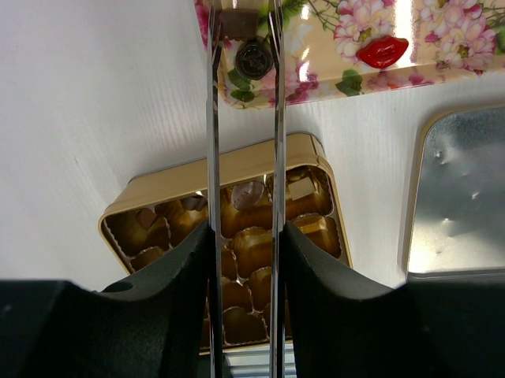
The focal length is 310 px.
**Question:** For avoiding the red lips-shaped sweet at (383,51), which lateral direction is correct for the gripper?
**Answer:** left

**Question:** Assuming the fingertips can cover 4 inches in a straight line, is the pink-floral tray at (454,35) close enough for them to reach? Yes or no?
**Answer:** no

